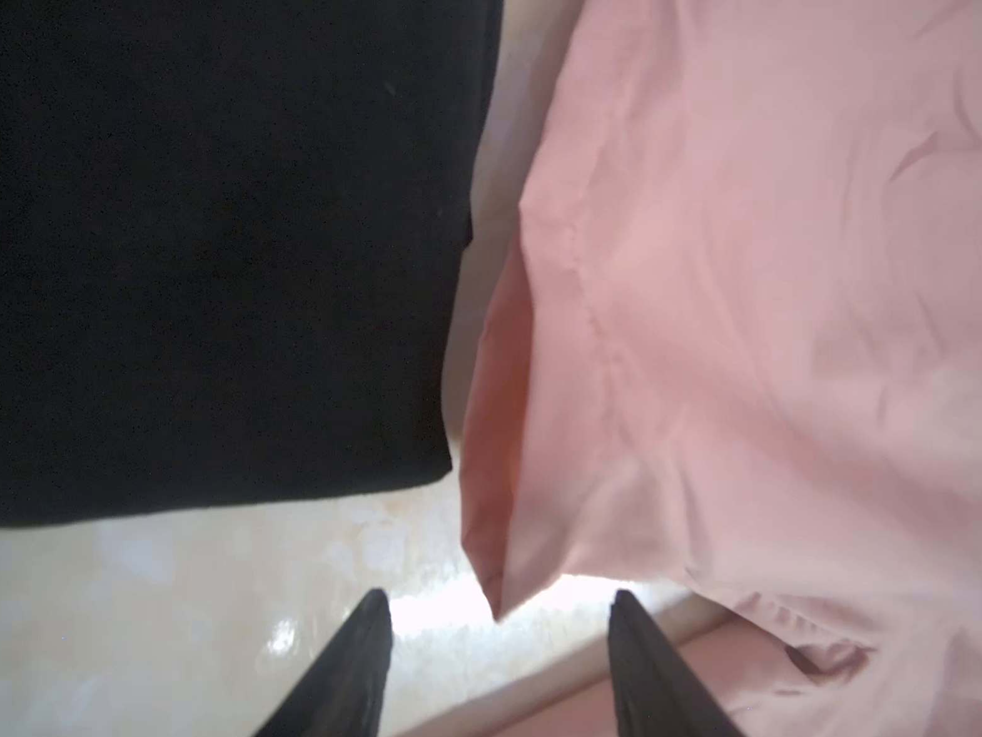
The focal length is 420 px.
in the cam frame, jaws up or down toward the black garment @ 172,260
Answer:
up
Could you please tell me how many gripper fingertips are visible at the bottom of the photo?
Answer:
Two fingertips
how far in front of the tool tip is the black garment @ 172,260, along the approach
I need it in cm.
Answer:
2.0
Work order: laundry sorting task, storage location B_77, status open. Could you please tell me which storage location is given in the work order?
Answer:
The storage location is B_77.
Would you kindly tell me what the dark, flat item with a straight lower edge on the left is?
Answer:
A piece of black fabric
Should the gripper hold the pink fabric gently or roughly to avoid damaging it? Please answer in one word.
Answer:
Gently
